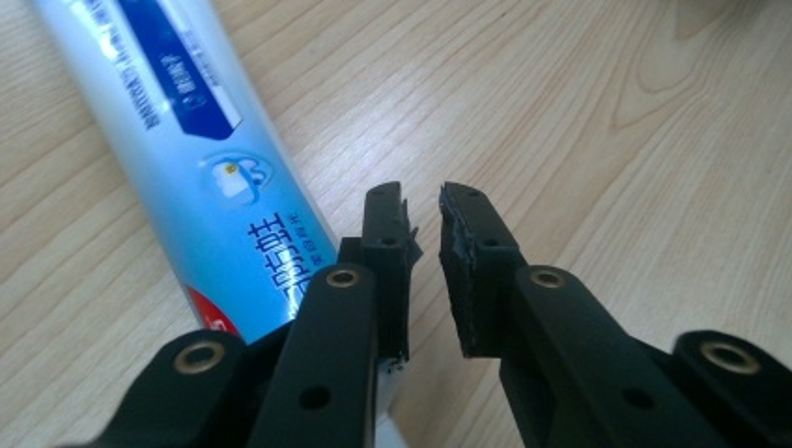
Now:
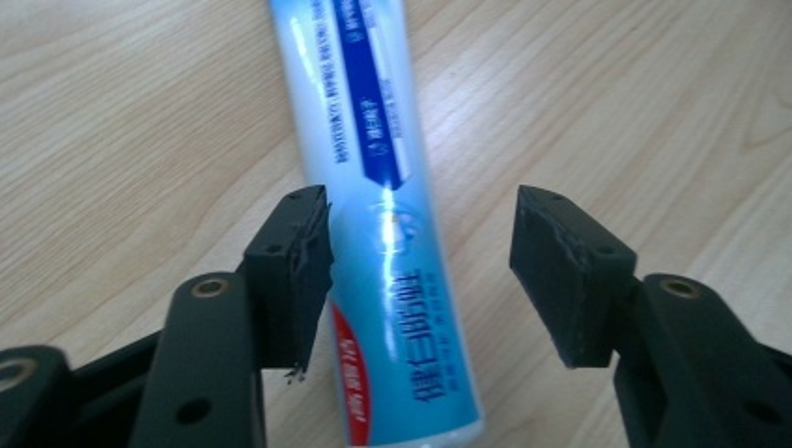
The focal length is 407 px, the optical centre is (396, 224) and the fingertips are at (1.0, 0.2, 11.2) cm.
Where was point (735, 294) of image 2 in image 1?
[610, 274]
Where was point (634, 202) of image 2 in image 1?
[507, 183]
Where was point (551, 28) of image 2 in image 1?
[420, 11]
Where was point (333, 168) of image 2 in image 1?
[145, 135]
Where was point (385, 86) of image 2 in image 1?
[187, 38]
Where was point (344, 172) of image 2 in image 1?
[159, 135]
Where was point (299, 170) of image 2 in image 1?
[109, 156]
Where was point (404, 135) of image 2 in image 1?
[223, 83]
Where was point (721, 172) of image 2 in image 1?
[592, 152]
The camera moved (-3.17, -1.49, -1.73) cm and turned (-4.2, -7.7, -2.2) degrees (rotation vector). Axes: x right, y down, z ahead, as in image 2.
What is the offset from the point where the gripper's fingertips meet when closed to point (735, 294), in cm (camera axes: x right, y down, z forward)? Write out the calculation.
Same point in image 1: (610, 274)
Lens distortion: small
With the camera's turn undone = (610, 274) rotated by (4.2, 7.7, 2.2) degrees = (682, 257)
Parallax in x = 682 - 735 = -53 px
Pixels from centre = 682 - 396 = 286 px
Depth = (focal length * move right - pixels from centre * move ahead) / parallax = (407 * (-3.17) - 286 * (-1.73)) / (-53) = (-1290.19 - (-494.78)) / (-53) = -795.41 / (-53) = 15.0 cm
Right of the camera = (x - centre x) * depth / focal length = (735 - 396) * 15.0 / 407 = 12.5 cm
Down from the camera = (y - centre y) * depth / focal length = (294 - 224) * 15.0 / 407 = 2.6 cm
From the fingertips = (right, down, depth) - fingertips = (12.5, 2.6, 15.0) - (1.0, 0.2, 11.2) = (11.5, 2.4, 3.8) cm
Would the fingertips close on that exact spot? no
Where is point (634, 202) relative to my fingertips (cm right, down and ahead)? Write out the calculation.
Same point in image 1: (507, 183)
Lens distortion: small
With the camera's turn undone = (507, 183) rotated by (4.2, 7.7, 2.2) degrees = (572, 155)
Parallax in x = 572 - 634 = -62 px
Pixels from centre = 572 - 396 = 176 px
Depth = (focal length * move right - pixels from centre * move ahead) / parallax = (407 * (-3.17) - 176 * (-1.73)) / (-62) = (-1290.19 - (-304.48)) / (-62) = -985.71 / (-62) = 15.9 cm
Right of the camera = (x - centre x) * depth / focal length = (634 - 396) * 15.9 / 407 = 9.3 cm
Down from the camera = (y - centre y) * depth / focal length = (202 - 224) * 15.9 / 407 = -0.9 cm
From the fingertips = (right, down, depth) - fingertips = (9.3, -0.9, 15.9) - (1.0, 0.2, 11.2) = (8.3, -1.1, 4.7) cm
Would the fingertips close on that exact spot? no
